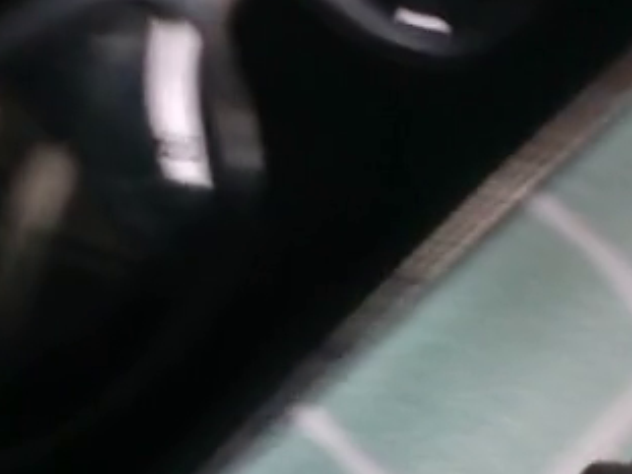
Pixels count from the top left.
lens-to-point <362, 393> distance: 15.9 centimetres
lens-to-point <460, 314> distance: 16.6 centimetres
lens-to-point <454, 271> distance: 16.8 centimetres
